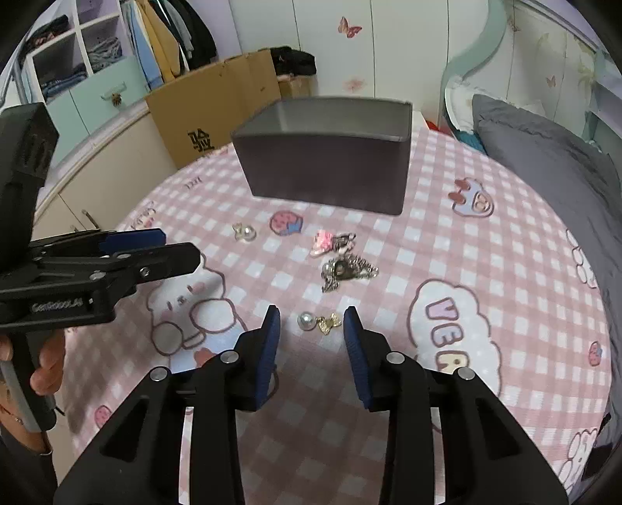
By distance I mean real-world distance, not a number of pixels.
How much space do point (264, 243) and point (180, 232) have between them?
0.311 ft

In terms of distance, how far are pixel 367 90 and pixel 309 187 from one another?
125.4 centimetres

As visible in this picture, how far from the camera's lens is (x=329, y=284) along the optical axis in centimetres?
15.2

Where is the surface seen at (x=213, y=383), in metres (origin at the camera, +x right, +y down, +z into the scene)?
(-0.030, 0.041, 0.063)

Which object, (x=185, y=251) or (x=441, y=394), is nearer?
(x=441, y=394)

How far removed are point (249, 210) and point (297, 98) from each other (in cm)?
13.0

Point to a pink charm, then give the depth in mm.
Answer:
(323, 243), 169 mm

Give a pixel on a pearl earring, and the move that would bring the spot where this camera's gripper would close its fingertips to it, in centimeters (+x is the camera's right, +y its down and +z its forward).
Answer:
[319, 321], offset (0.4, 0.4, 0.9)

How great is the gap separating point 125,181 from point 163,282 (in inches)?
33.06

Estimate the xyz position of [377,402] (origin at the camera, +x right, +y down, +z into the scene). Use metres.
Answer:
(0.022, 0.048, 0.064)

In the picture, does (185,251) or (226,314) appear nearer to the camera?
(185,251)

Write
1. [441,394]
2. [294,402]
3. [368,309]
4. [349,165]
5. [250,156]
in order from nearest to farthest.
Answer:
[441,394] < [294,402] < [368,309] < [349,165] < [250,156]

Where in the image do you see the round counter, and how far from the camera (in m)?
[486, 241], 0.153 m

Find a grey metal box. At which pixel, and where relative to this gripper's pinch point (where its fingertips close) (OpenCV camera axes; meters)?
[327, 171], offset (0.011, -0.097, 0.043)

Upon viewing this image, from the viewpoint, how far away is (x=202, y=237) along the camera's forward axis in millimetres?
199

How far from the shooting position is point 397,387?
2.56 inches

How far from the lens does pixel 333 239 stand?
0.568 ft

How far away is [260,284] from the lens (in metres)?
0.160

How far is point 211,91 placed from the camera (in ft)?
1.949

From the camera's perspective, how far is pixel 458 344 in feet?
0.371

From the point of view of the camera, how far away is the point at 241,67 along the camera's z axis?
0.579m
